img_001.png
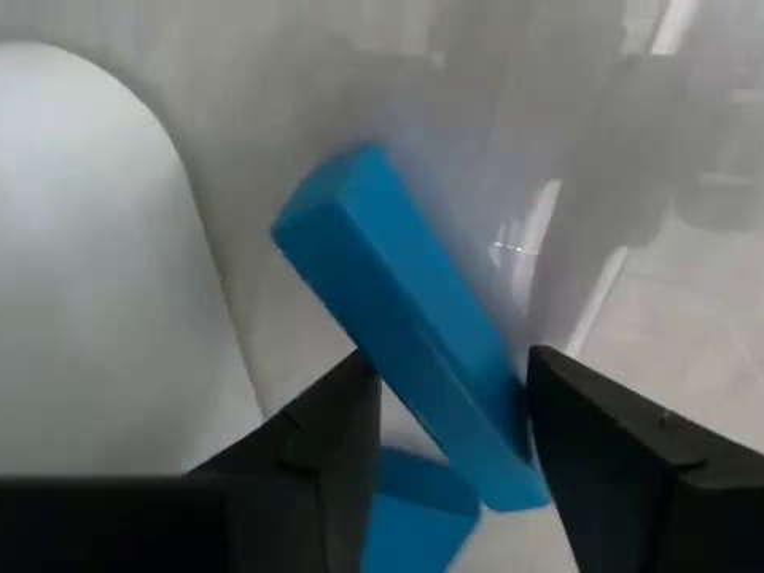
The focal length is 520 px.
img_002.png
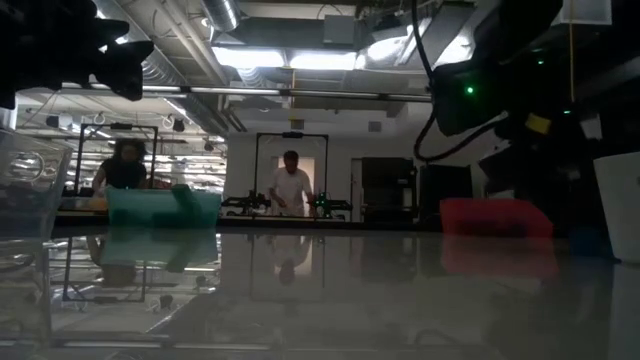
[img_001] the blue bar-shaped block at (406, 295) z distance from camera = 9 cm
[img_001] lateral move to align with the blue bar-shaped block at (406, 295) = 1 cm left
